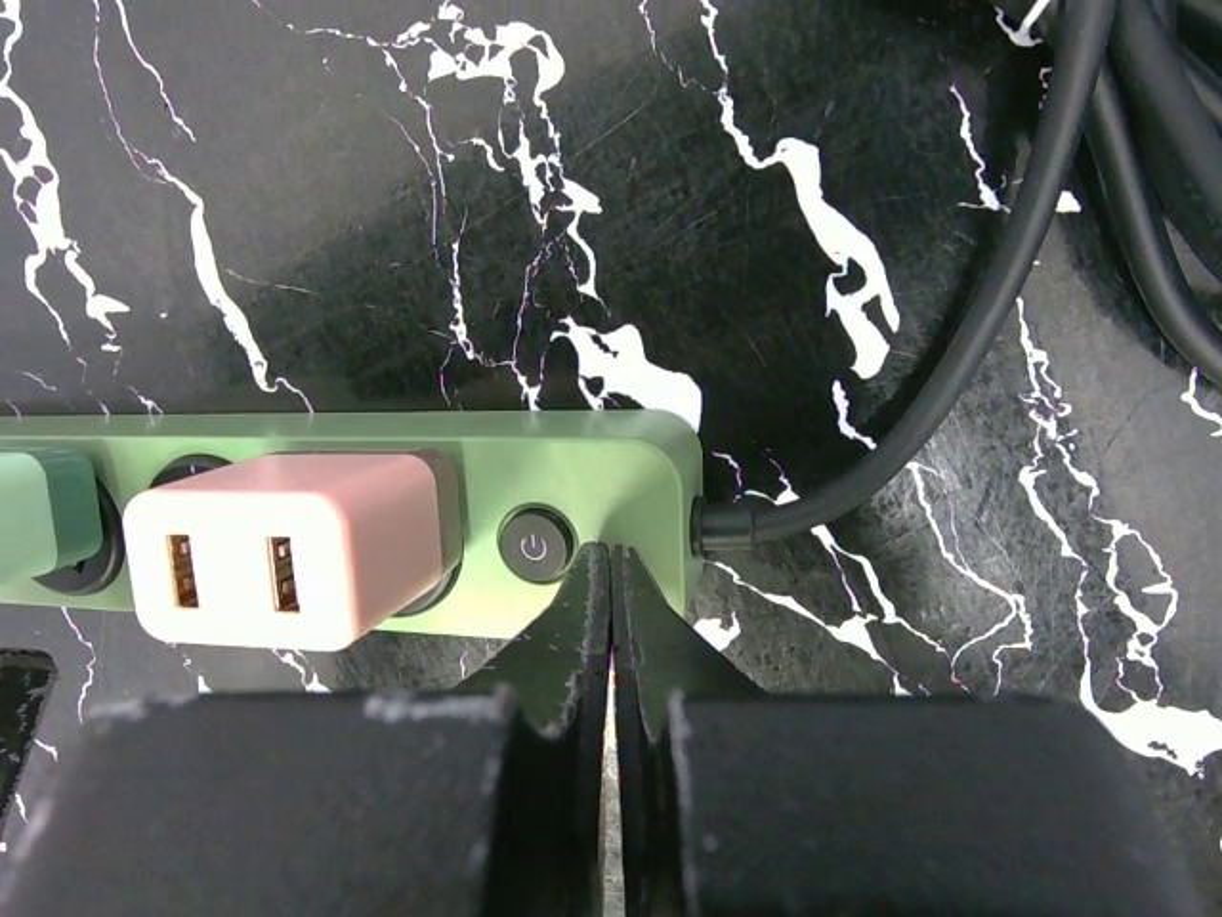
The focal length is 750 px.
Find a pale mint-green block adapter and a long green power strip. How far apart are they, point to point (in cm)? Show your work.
Pale mint-green block adapter: pixel (48, 488), depth ≈ 16.0 cm
Long green power strip: pixel (617, 472), depth ≈ 14.8 cm
Gap across the image ≈ 12.4 cm
Depth gap = 16.0 − 14.8 = 1.2 cm
Total distance = √(gap across the image² + depth gap²) = √(12.4² + 1.2²) = 12.5 cm
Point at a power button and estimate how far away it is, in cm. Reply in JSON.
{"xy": [537, 539], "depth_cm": 15.3}
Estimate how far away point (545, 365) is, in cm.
17.7
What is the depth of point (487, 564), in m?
0.159
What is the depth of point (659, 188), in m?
0.161
